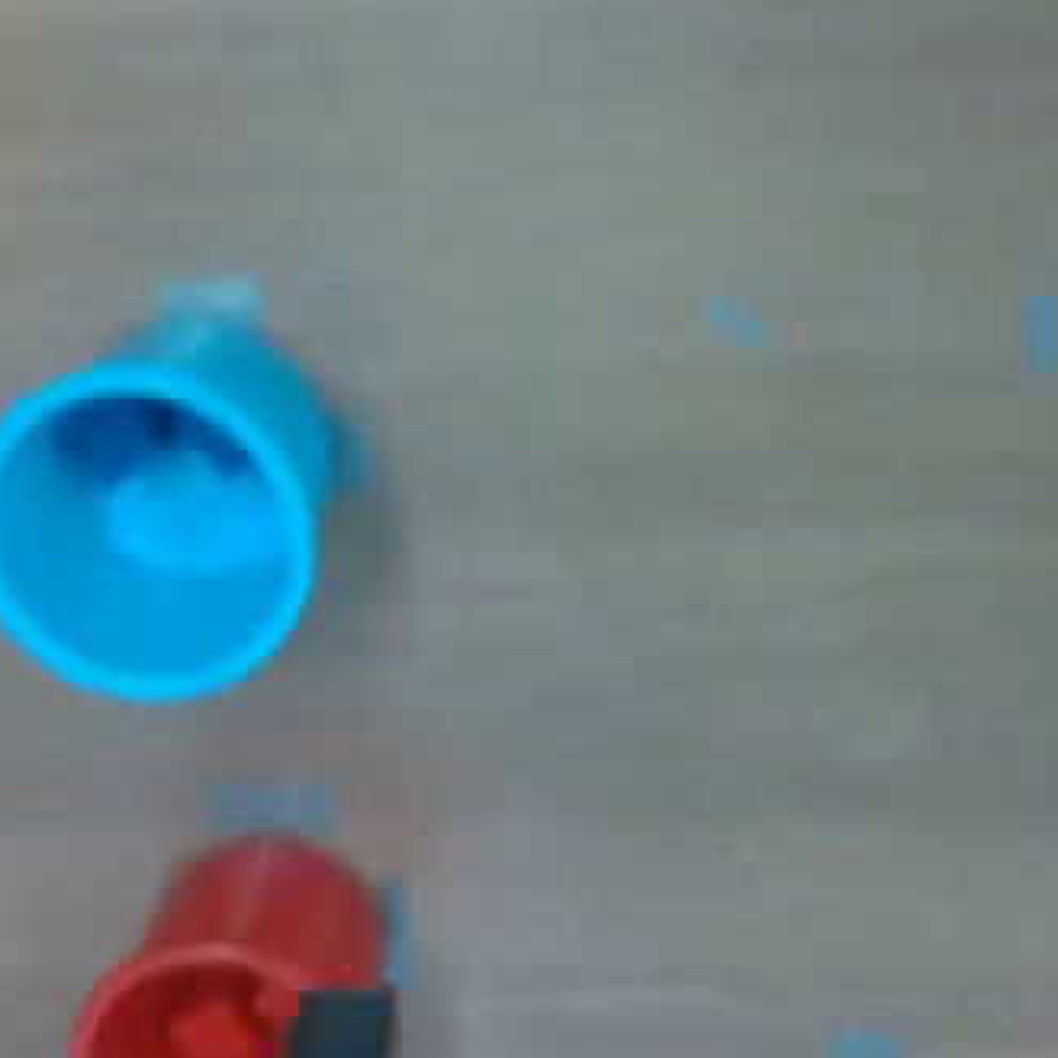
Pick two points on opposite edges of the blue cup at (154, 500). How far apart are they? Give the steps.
Real span ≈ 9.8 cm
Endpoints: (81, 374), (253, 669)
Apparent span = √((253 - 81)² + (669 - 374)²) = 341 px
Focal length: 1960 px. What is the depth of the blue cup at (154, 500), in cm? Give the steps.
Depth = focal length · real span / apparent span = 1960 · 9.8 / 341 = 56.3 cm
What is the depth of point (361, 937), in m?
0.659
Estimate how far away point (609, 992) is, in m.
0.678
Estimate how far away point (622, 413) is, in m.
0.605
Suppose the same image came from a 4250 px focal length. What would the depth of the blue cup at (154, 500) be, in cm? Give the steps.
Depth = focal length · real span / apparent span = 4250 · 9.8 / 341 = 122.1 cm
